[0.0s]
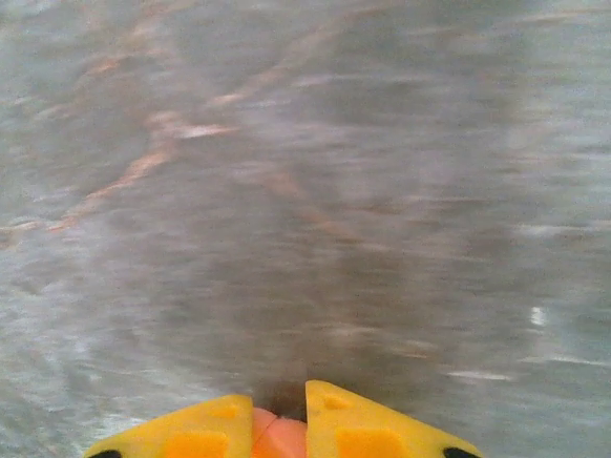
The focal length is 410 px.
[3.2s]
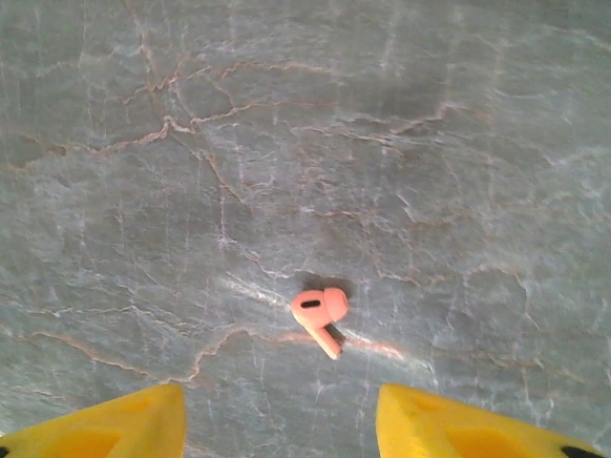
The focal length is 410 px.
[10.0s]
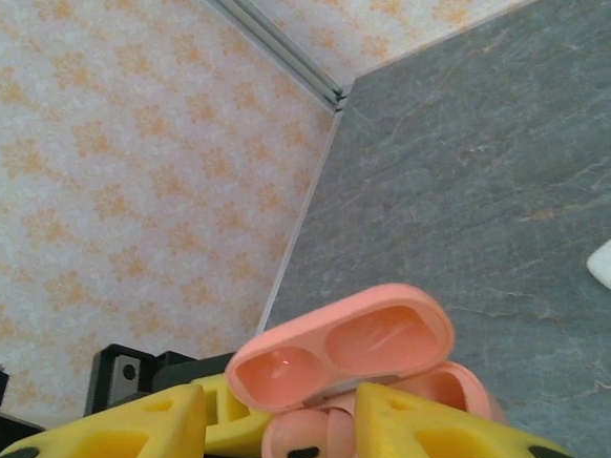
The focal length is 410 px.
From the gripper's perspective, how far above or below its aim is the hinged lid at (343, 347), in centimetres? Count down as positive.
-0.7
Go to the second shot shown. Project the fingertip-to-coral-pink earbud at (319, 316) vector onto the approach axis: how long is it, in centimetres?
6.5
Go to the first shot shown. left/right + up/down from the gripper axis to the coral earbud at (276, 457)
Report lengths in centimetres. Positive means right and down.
[-0.1, 0.6]
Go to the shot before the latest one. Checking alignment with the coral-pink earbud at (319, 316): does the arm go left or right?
right
